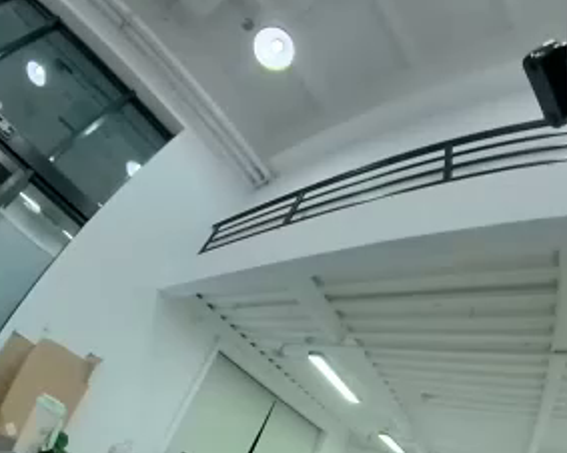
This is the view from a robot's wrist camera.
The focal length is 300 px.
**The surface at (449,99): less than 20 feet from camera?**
yep

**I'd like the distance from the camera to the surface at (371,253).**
Roughly 6.2 feet.

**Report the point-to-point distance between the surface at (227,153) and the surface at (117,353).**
My estimate is 11.3 feet.

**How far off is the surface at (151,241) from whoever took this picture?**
I'd estimate 12.4 feet.

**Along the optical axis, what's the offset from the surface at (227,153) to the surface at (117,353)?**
I'd say -6.5 feet.

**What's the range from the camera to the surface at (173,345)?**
The camera is 11.7 feet from the surface at (173,345).

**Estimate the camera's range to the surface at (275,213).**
It's 12.0 feet away.

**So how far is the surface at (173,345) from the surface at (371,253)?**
Best guess: 9.6 feet.

